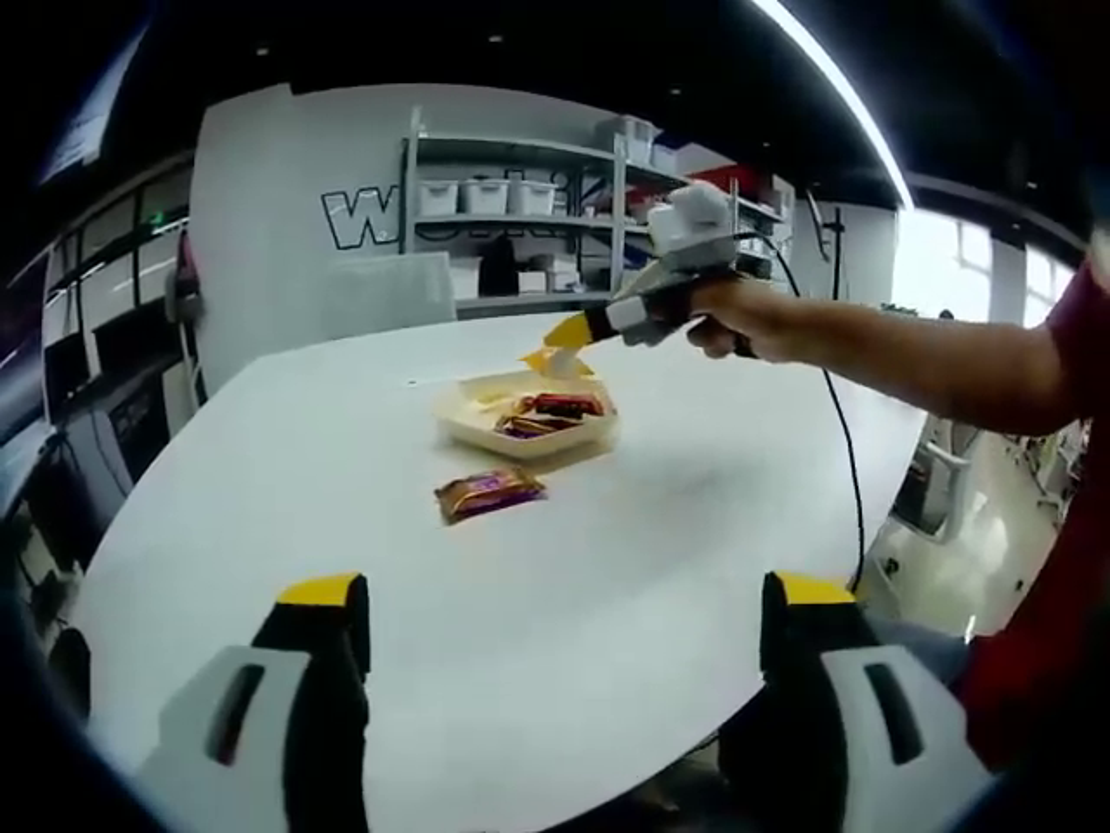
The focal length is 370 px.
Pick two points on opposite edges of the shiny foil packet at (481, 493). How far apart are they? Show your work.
True size ≈ 8.6 cm
Endpoints: (439, 506), (534, 478)
Size in pixels = √((534 - 439)² + (506 - 478)²) = 99 px
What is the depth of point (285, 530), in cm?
24.0
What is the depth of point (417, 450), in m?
0.381
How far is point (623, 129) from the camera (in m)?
2.176
